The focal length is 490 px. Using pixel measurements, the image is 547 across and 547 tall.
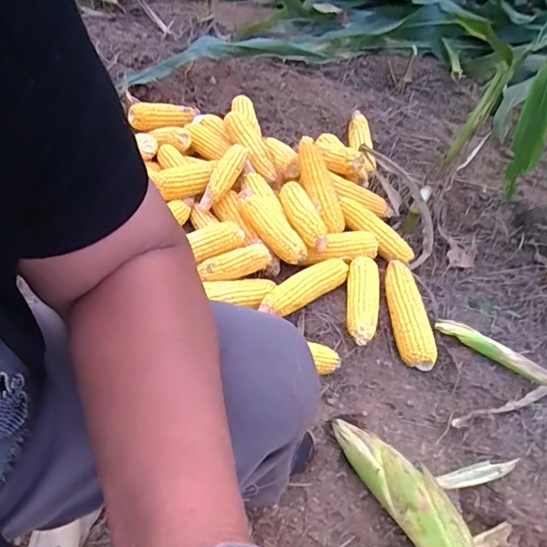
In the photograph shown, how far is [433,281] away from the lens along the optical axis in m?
0.970

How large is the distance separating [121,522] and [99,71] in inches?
8.62

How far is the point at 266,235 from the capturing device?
0.932 m

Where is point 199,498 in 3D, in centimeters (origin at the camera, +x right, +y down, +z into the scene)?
(-3.0, 9.2, 19.9)

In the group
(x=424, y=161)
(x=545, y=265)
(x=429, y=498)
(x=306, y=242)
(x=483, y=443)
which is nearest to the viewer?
(x=429, y=498)

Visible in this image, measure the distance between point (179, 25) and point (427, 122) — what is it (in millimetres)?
889

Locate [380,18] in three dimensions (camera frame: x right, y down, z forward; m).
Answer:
(0.344, -0.824, 1.629)

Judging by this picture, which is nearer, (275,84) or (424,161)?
(424,161)

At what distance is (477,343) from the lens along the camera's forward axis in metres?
0.866

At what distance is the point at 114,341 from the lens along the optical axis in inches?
10.25

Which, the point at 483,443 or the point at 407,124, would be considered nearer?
the point at 483,443

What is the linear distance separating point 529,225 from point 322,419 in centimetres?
65.8

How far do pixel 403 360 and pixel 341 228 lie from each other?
11.10 inches

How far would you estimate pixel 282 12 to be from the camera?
1.698 metres

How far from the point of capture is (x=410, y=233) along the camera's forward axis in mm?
1061

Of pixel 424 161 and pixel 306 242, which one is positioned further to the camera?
pixel 424 161

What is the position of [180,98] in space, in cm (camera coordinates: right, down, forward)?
(-24.0, -45.0, 128.1)

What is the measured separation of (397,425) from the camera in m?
0.780

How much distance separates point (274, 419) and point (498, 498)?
533 millimetres

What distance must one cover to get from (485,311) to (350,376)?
0.986 ft

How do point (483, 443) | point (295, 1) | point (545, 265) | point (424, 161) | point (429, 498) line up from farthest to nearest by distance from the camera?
point (295, 1) → point (424, 161) → point (545, 265) → point (483, 443) → point (429, 498)

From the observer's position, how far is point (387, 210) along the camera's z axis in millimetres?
1053

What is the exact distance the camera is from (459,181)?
47.08 inches
